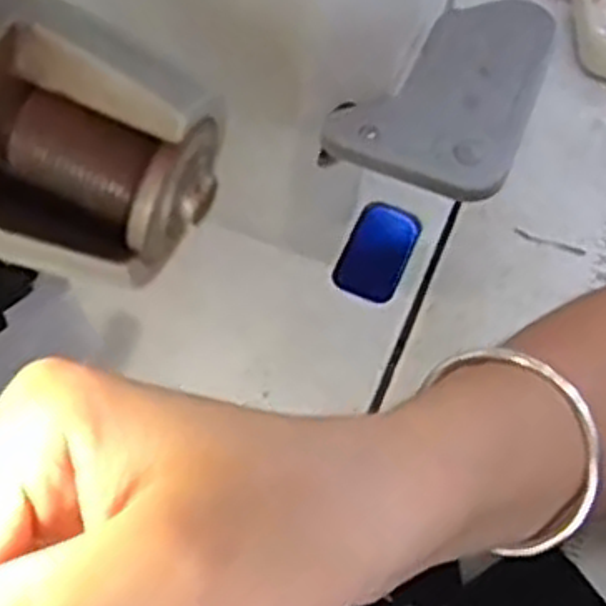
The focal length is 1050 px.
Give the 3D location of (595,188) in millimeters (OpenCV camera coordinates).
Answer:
(141, -55, 494)

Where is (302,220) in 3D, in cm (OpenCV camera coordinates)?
(0.0, -3.7, 47.4)

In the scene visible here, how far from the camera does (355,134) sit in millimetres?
385

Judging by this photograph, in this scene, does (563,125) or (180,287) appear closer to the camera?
(180,287)

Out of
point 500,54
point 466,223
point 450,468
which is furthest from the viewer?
point 466,223

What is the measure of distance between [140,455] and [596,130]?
383 mm

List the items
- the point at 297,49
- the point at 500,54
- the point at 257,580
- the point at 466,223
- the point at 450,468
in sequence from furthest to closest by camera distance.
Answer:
the point at 466,223, the point at 500,54, the point at 297,49, the point at 450,468, the point at 257,580

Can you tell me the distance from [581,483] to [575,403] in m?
0.023

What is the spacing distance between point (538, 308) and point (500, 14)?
12.9cm

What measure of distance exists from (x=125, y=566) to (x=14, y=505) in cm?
2.7

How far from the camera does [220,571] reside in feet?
0.605

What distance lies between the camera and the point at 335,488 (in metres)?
0.203

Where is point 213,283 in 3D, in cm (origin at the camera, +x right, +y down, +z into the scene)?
(-3.7, -0.8, 44.7)

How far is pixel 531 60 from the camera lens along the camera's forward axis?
417 millimetres

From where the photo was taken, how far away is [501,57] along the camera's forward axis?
0.412m

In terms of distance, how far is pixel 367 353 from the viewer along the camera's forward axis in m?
0.439

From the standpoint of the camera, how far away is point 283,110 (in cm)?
38.8

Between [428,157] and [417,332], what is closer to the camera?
[428,157]

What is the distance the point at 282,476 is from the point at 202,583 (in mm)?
26

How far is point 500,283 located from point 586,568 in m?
0.142

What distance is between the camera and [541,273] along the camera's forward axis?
0.466 metres

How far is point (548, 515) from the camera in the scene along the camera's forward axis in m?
0.291

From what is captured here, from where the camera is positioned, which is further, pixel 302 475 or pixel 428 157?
pixel 428 157
